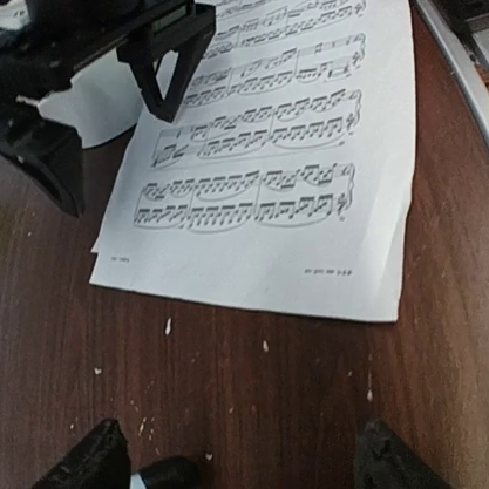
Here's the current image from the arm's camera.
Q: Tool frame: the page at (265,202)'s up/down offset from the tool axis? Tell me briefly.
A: 1.8 centimeters up in the wrist view.
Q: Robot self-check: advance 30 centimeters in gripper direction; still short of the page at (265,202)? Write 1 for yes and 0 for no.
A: 0
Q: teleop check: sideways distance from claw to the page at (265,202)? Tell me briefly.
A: Maybe 1.2 centimeters right.
